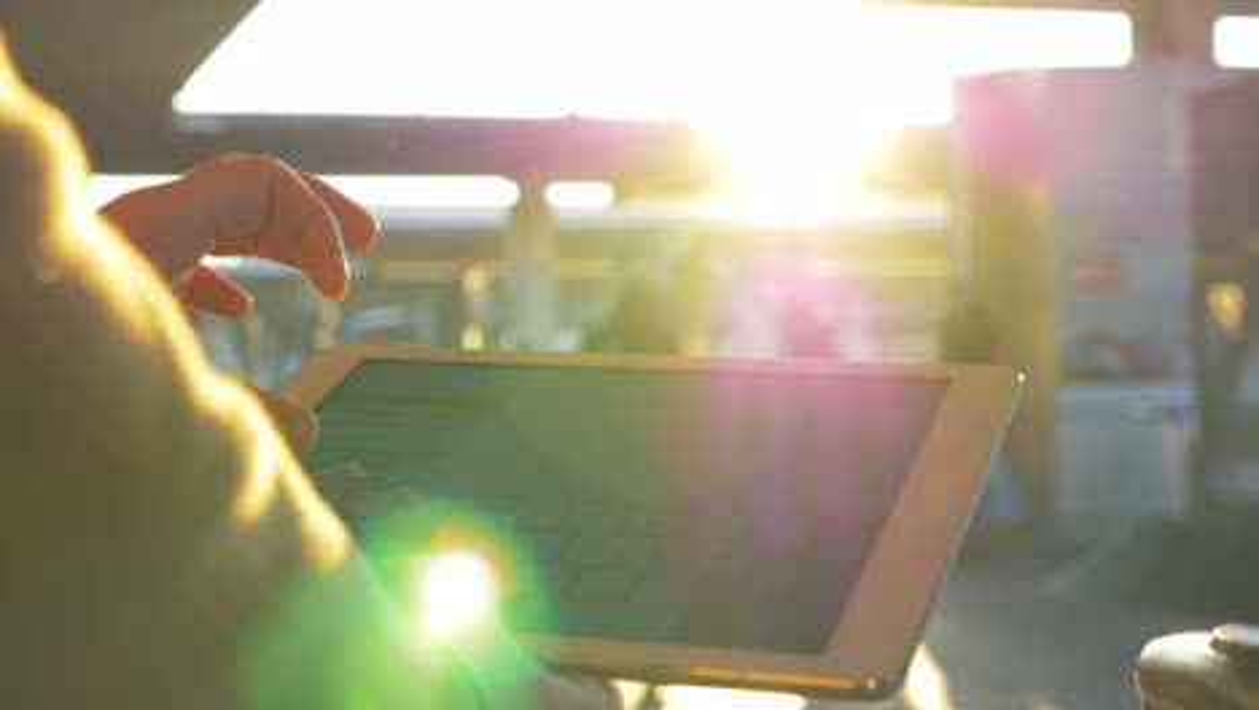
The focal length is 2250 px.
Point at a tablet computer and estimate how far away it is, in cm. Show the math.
Location: (681, 498)
Edges: (321, 445), (961, 536)
Size in the image = sqrt((961 - 321)^2 + (536 - 445)^2) = 646 px
True size ≈ 21.5 cm
Depth = focal length * true size / size in the image = 2250 * 21.5 / 646 = 74.9 cm
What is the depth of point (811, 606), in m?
0.698
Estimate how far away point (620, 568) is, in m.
0.720
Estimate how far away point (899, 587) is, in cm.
69.5
